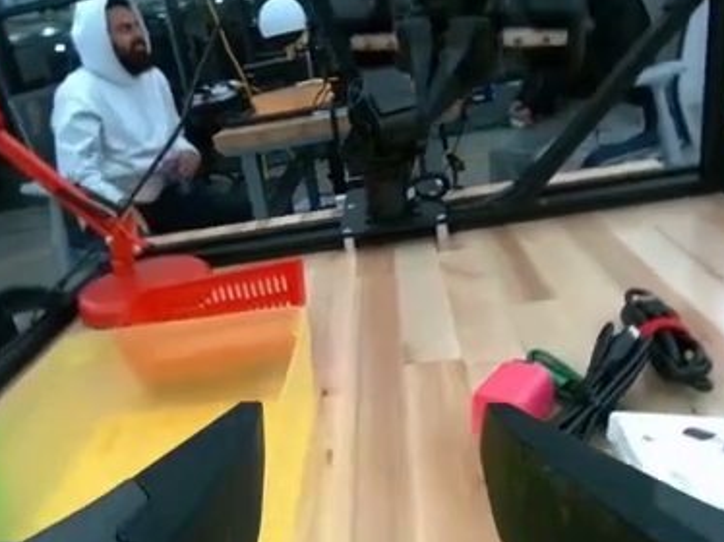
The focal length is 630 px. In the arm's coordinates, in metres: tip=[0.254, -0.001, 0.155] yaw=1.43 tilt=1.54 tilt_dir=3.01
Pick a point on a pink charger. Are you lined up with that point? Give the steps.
Pink charger: at (517, 386)
Spot straight below the gripper: below the picture
Gap right in the picture: about 0.083 m
Gap up in the picture: about 0.231 m
Picture right, in the arm's axes = (cos(yaw), sin(yaw)) = (cos(1.43), sin(1.43)) = (0.140, 0.990)
Picture up, in the arm's axes = (-sin(yaw), cos(yaw)) = (-0.990, 0.140)
Move = gap right * picture right + gap up * picture up = 0.083 * (0.140, 0.990) + 0.231 * (-0.990, 0.140) = (-0.217, 0.115) m
Target = tip + move = (0.254, -0.001) + (-0.217, 0.115) = (0.037, 0.114) m
Length of the move = sqrt((-0.217)^2 + 0.115^2) = 0.246 m
Lined up (within 0.02 m)? 0.246 >= 0.02, so no
